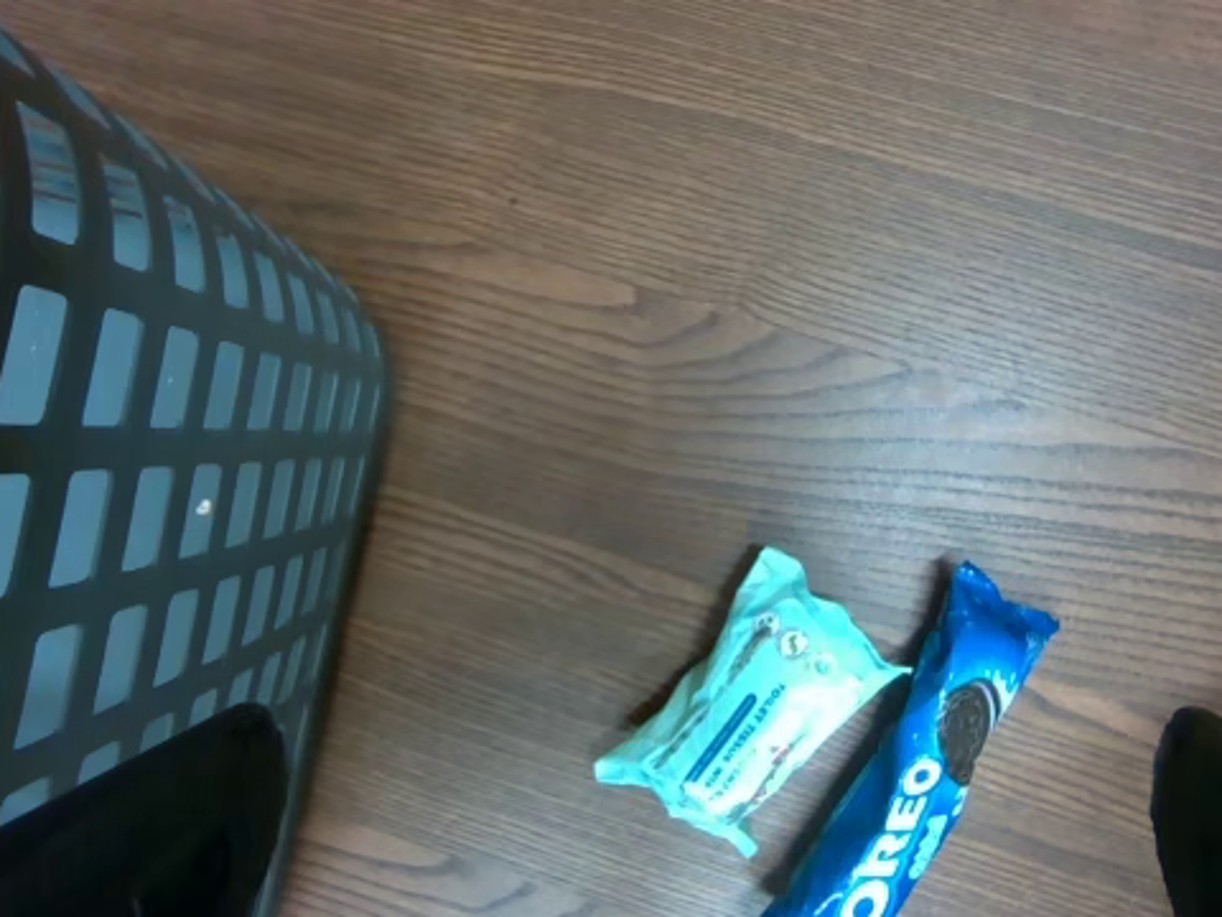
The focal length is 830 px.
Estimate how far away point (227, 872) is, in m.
0.084
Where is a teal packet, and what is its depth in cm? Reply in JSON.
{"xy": [793, 671], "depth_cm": 35.7}
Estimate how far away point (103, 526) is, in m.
0.195
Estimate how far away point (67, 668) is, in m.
0.194
